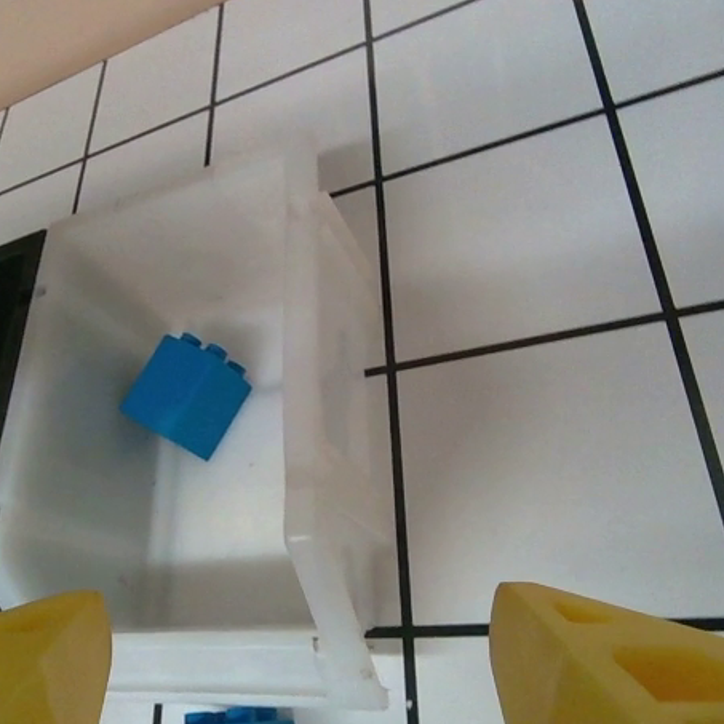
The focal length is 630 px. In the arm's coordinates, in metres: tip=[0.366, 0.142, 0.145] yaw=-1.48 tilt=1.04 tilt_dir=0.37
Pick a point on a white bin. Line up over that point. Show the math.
White bin: pixel (230, 566)
Spot straight below the gripper: (479, 683)
Error right in the image ≈ -0.088 m
Error up in the image ≈ 0.046 m
Image right, in the arm's axes = (cos(yaw), sin(yaw)) = (cos(-1.48), sin(-1.48)) = (0.091, -0.996)
Image up, in the arm's axes = (-sin(yaw), cos(yaw)) = (0.996, 0.091)
Move = error right * image right + error up * image up = -0.088 * (0.091, -0.996) + 0.046 * (0.996, 0.091) = (0.038, 0.092) m
Target = tip + move = (0.366, 0.142) + (0.038, 0.092) = (0.404, 0.234) m
Length of the move = sqrt(0.038^2 + 0.092^2) = 0.100 m
Lined up to begin with (within 0.02 m)? 0.100 >= 0.02, so no
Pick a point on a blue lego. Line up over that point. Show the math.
Blue lego: pixel (189, 393)
Spot straight below the gripper: (479, 683)
Error right in the image ≈ -0.089 m
Error up in the image ≈ 0.107 m
Image right, in the arm's axes = (cos(yaw), sin(yaw)) = (cos(-1.48), sin(-1.48)) = (0.091, -0.996)
Image up, in the arm's axes = (-sin(yaw), cos(yaw)) = (0.996, 0.091)
Move = error right * image right + error up * image up = -0.089 * (0.091, -0.996) + 0.107 * (0.996, 0.091) = (0.098, 0.098) m
Target = tip + move = (0.366, 0.142) + (0.098, 0.098) = (0.464, 0.240) m
Length of the move = sqrt(0.098^2 + 0.098^2) = 0.139 m
Lined up to begin with (within 0.02 m)? 0.139 >= 0.02, so no
